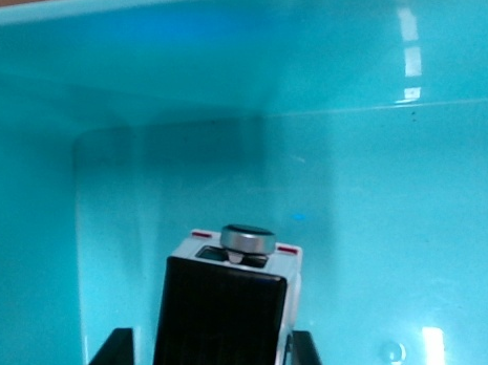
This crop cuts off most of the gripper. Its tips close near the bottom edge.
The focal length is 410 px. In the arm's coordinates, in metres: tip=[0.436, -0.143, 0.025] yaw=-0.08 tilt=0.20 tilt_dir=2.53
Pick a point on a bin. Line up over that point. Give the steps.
Bin: pixel (369, 108)
Where the gripper would land: (214, 349)
Gap right in the picture ≈ 0.069 m
Gap up in the picture ≈ 0.104 m
Picture right, in the arm's axes = (cos(yaw), sin(yaw)) = (cos(-0.08), sin(-0.08)) = (0.997, -0.080)
Picture up, in the arm's axes = (-sin(yaw), cos(yaw)) = (0.080, 0.997)
Move = gap right * picture right + gap up * picture up = 0.069 * (0.997, -0.080) + 0.104 * (0.080, 0.997) = (0.077, 0.098) m
Target = tip + move = (0.436, -0.143) + (0.077, 0.098) = (0.513, -0.045) m
Distance to move = sqrt(0.077^2 + 0.098^2) = 0.125 m
Lined up before moving (within 0.02 m)? 0.125 >= 0.02, so no
